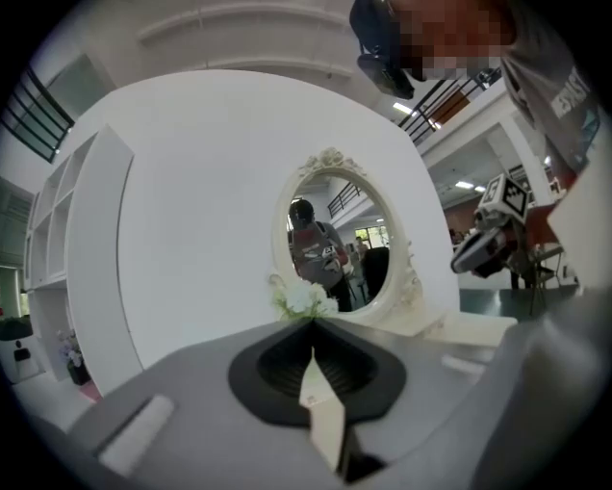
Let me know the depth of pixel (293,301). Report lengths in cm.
32.3 centimetres
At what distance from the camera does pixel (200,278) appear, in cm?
42.0 centimetres
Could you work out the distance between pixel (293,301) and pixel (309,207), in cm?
35.7 centimetres
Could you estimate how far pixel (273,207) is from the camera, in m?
0.499 metres
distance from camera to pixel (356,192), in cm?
61.2 centimetres
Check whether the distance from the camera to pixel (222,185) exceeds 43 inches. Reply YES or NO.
NO
